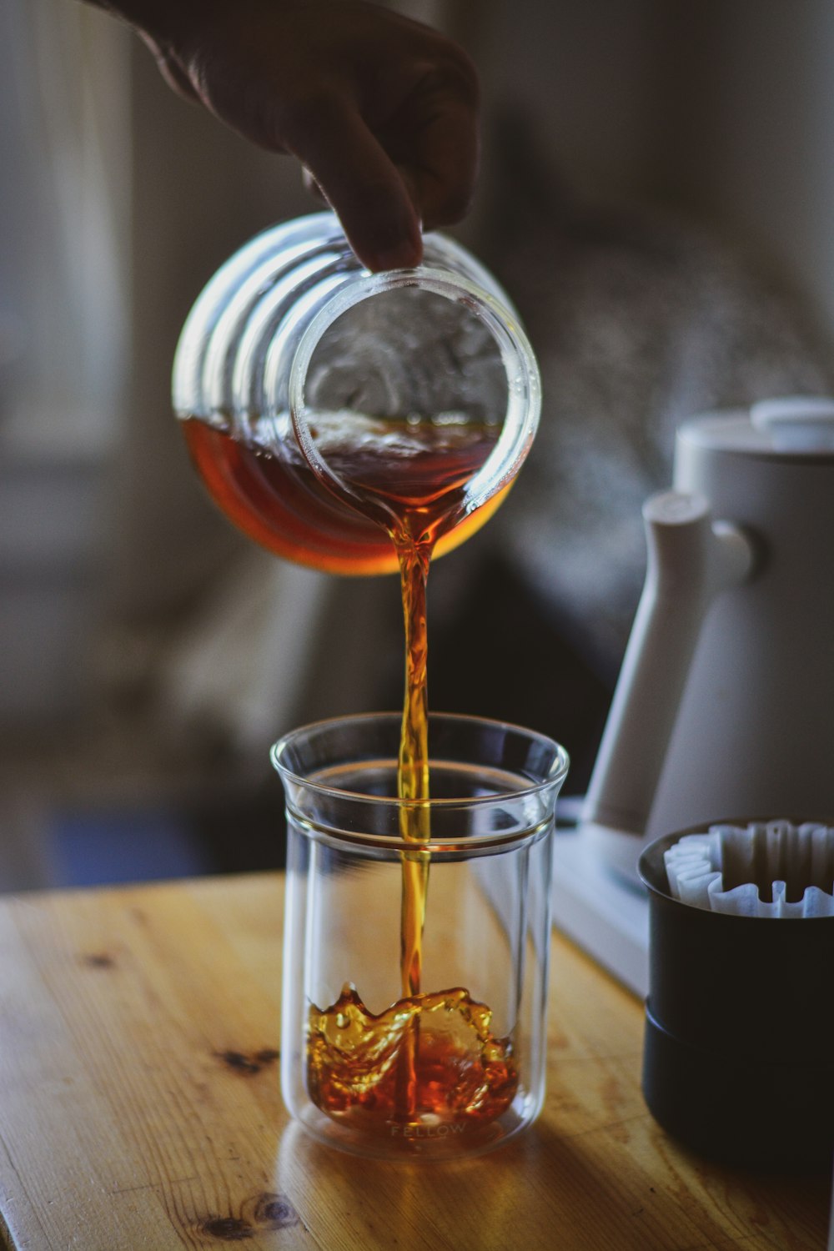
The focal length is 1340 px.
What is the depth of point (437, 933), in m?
0.580
